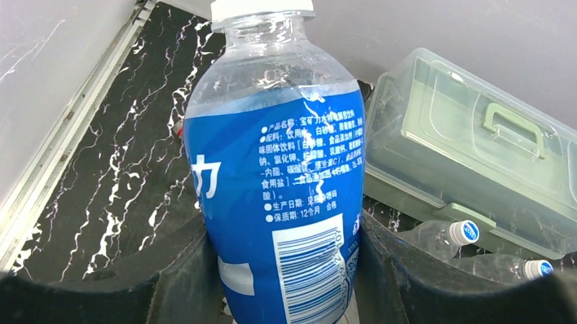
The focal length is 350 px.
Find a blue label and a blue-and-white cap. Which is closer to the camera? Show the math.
Blue label: at (278, 155), depth ≈ 9.0 cm
Blue-and-white cap: at (464, 234), depth ≈ 45.9 cm
Compare the depths: 9.0 < 45.9
Answer: blue label
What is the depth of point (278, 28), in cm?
10.0
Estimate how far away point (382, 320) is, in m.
0.094
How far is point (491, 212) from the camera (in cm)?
58.0
